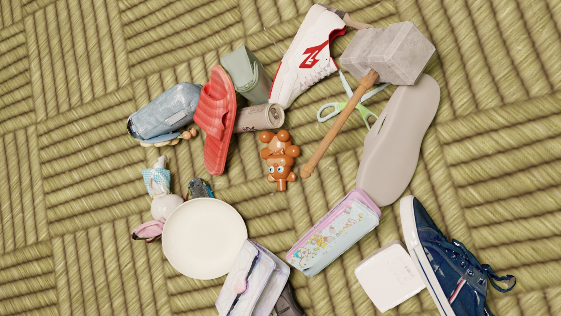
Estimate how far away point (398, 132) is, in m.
0.743
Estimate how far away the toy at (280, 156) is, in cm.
85.8
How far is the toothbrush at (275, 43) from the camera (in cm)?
82.4
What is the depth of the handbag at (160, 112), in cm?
93.0
